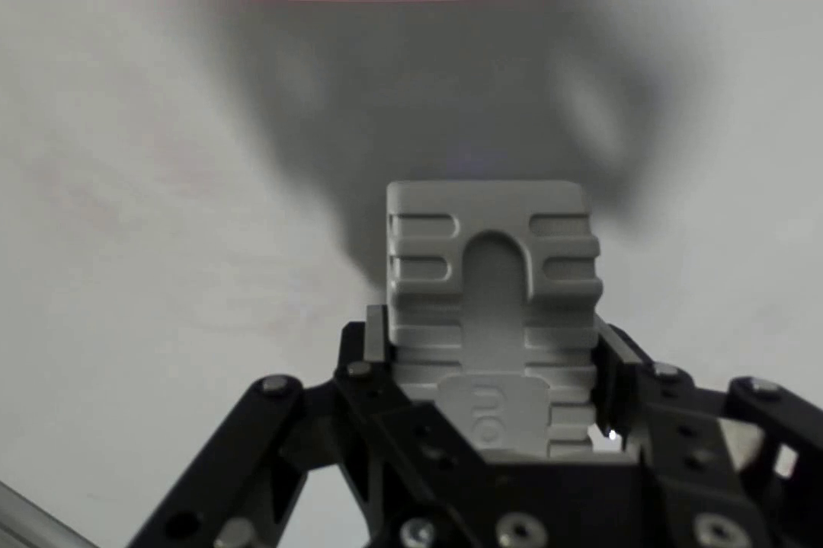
[INFO] the grey ribbed eraser breadth (inches): 2.1
[INFO] the grey ribbed eraser distance from lens (inches): 5.7
